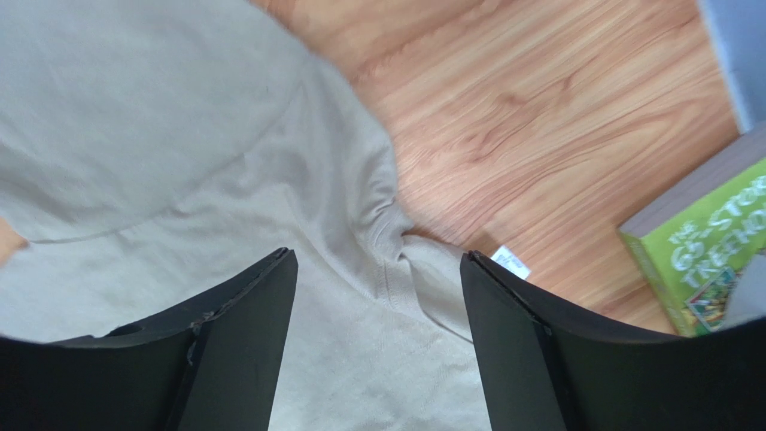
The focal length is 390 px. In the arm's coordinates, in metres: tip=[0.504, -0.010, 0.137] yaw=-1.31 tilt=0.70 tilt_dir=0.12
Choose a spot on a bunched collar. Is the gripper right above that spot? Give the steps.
Bunched collar: pixel (395, 237)
Where the gripper would land: (359, 209)
Error right in the picture ≈ 0.026 m
Error up in the picture ≈ -0.020 m
Picture right, in the arm's axes = (cos(yaw), sin(yaw)) = (cos(-1.31), sin(-1.31)) = (0.258, -0.966)
Picture up, in the arm's axes = (-sin(yaw), cos(yaw)) = (0.966, 0.258)
Move = error right × picture right + error up × picture up = 0.026 × (0.258, -0.966) + (-0.020) × (0.966, 0.258) = (-0.013, -0.030) m
Goal = tip + move = (0.504, -0.010) + (-0.013, -0.030) = (0.491, -0.040) m
Length of the move = √((-0.013)² + (-0.030)²) = 0.033 m
Lined up (within 0.02 m)? 0.033 ≥ 0.02, so no
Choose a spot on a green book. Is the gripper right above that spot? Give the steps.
Green book: pixel (710, 261)
Where the gripper would land: (359, 209)
Error right in the picture ≈ 0.248 m
Error up in the picture ≈ -0.040 m
Picture right, in the arm's axes = (cos(yaw), sin(yaw)) = (cos(-1.31), sin(-1.31)) = (0.258, -0.966)
Picture up, in the arm's axes = (-sin(yaw), cos(yaw)) = (0.966, 0.258)
Move = error right × picture right + error up × picture up = 0.248 × (0.258, -0.966) + (-0.040) × (0.966, 0.258) = (0.025, -0.250) m
Goal = tip + move = (0.504, -0.010) + (0.025, -0.250) = (0.529, -0.260) m
Length of the move = √(0.025² + (-0.250)²) = 0.251 m
Lined up (within 0.02 m)? 0.251 ≥ 0.02, so no
